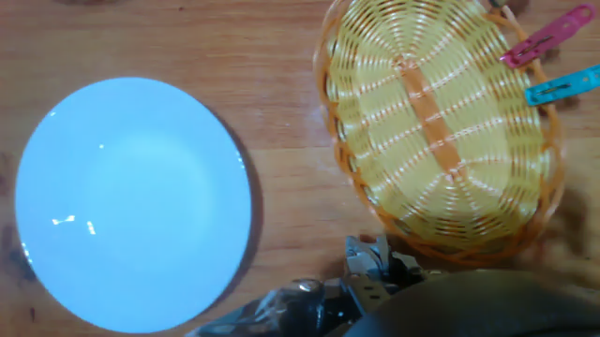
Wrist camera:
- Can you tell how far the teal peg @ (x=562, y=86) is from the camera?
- Roughly 28.5cm.
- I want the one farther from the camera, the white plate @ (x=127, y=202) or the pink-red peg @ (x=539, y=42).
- The white plate, I'd say.
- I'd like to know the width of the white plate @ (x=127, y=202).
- 19.5cm wide.
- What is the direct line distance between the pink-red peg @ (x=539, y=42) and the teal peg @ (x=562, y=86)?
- It's about 3.3cm.
